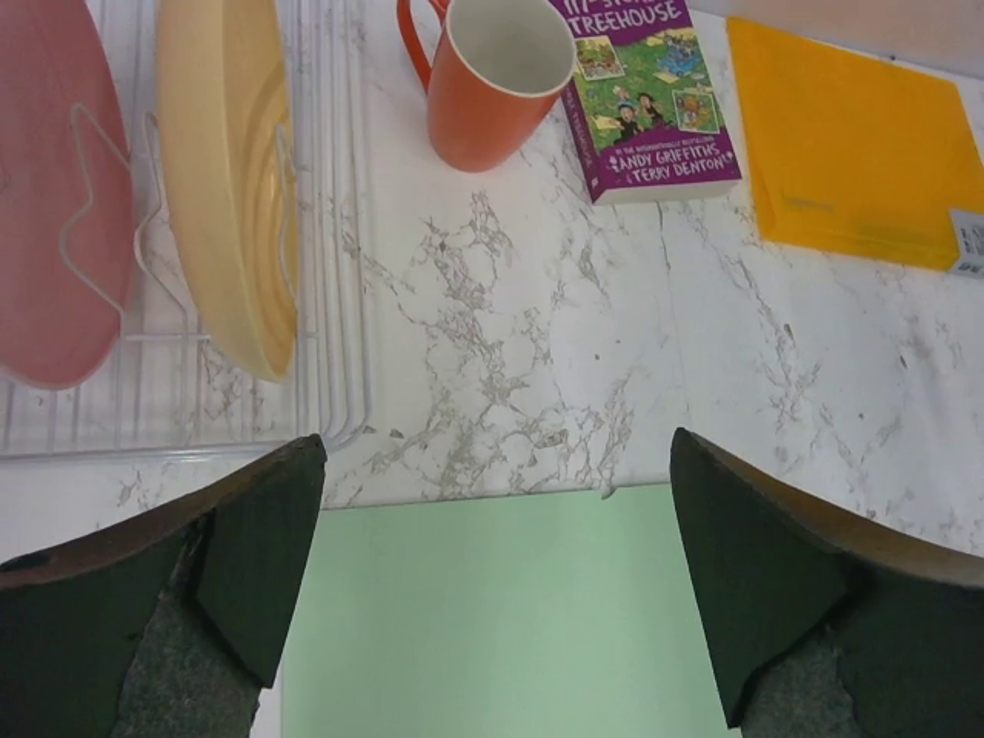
Operator: how far is the yellow-orange plate at column 232, row 171 off the gripper centerline, left or right in cm? Digits only. Positive means right.
Robot: -8.6
Operator: I need to center on the rack at column 331, row 231. Shift left or right?
Robot: left
Operator: Estimate depth: the yellow-orange plate at column 232, row 171. (in cm) Digits only.
Robot: 19.6
Operator: The pink plate at column 54, row 202 is on the left or the right of the end effector?
Robot: left
